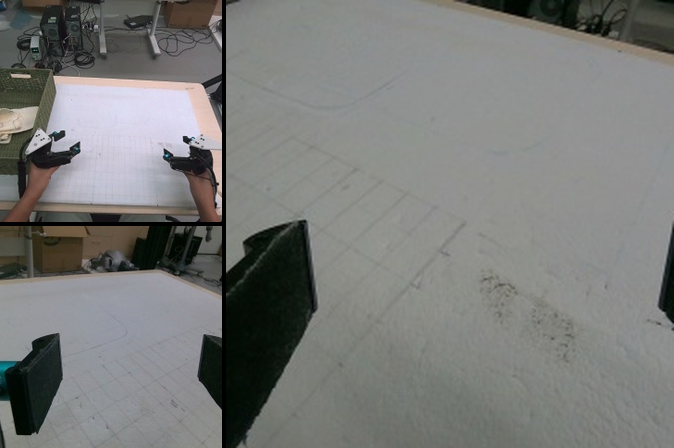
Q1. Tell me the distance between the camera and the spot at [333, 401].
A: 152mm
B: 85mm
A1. A: 152mm

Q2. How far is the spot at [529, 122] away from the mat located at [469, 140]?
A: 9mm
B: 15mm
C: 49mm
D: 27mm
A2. C: 49mm

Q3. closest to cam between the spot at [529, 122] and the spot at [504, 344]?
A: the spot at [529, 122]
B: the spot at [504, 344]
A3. B: the spot at [504, 344]

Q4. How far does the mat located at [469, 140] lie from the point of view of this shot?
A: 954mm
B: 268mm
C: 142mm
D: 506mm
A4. B: 268mm

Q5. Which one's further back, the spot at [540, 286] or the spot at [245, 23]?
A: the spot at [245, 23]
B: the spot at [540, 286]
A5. A: the spot at [245, 23]

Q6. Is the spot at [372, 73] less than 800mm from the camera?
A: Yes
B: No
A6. A: Yes

